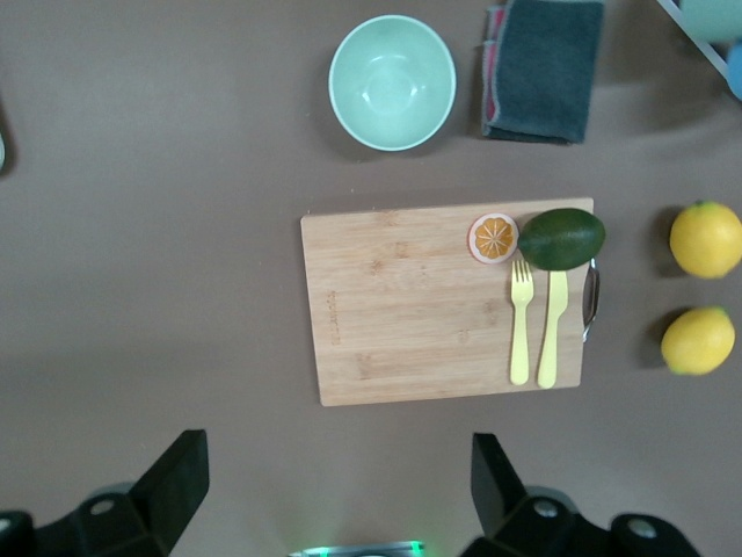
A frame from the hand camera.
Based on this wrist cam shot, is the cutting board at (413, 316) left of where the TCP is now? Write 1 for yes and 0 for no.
0

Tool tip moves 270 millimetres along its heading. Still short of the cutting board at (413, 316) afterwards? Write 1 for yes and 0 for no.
1

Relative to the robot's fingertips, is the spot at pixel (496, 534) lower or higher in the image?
lower

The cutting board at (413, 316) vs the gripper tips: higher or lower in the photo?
higher

